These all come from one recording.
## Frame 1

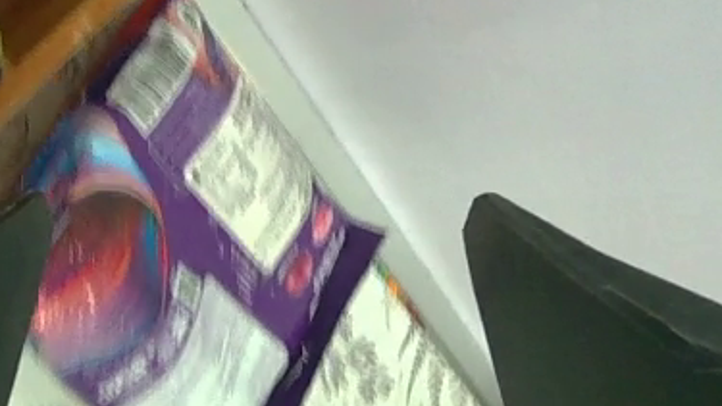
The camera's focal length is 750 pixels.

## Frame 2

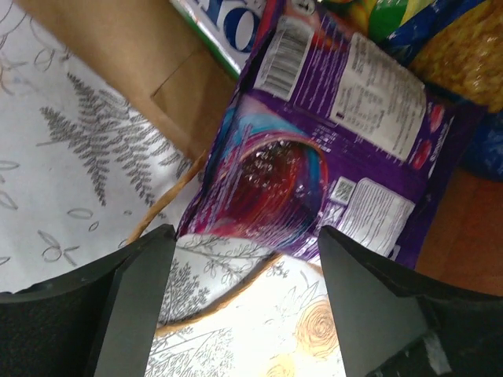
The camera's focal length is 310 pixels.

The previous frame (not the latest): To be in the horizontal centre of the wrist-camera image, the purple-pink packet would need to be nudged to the right.
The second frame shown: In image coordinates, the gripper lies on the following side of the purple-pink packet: left.
